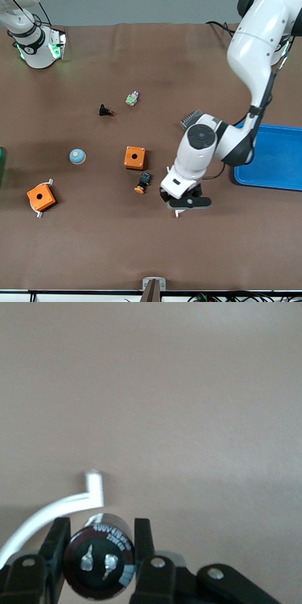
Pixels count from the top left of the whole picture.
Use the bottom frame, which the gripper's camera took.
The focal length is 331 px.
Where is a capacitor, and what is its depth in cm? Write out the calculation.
Location: (100, 559)
Opposite edges: (64, 557), (134, 557)
Apparent size = 134 − 64 = 70 px
Physical size ≈ 2.8 cm
Depth = focal length × physical size ÷ apparent size = 331 × 2.8 ÷ 70 = 13.2 cm
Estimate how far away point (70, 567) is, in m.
0.130
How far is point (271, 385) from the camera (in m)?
0.305
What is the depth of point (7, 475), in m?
0.266
